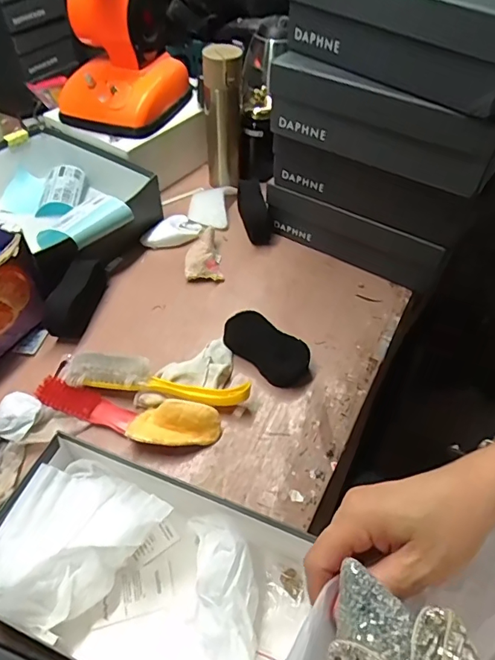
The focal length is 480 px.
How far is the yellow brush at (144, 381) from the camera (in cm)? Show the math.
Opposite edges: (67, 366), (250, 393)
Physical size across the view ≈ 23.8 cm
Size in pixels = √((250 - 67)² + (393 - 366)²) = 185 px
Distance = focal length × physical size / size in pixels = 480 × 23.8 / 185 = 61.8 cm
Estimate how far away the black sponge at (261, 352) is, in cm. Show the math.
Opposite edges: (225, 322), (309, 375)
Physical size across the view ≈ 13.5 cm
Size in pixels = √((309 - 225)² + (375 - 322)²) = 99 px
Distance = focal length × physical size / size in pixels = 480 × 13.5 / 99 = 65.5 cm
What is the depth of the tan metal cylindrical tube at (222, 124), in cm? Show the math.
Opposite edges: (222, 43), (222, 186)
Physical size across the view ≈ 25.4 cm
Size in pixels = 186 - 43 = 143 px
Distance = focal length × physical size / size in pixels = 480 × 25.4 / 143 = 85.3 cm
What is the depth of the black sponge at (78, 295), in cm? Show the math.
Opposite edges: (94, 260), (56, 337)
Physical size across the view ≈ 12.6 cm
Size in pixels = √((94 - 56)² + (337 - 260)²) = 86 px
Distance = focal length × physical size / size in pixels = 480 × 12.6 / 86 = 70.3 cm
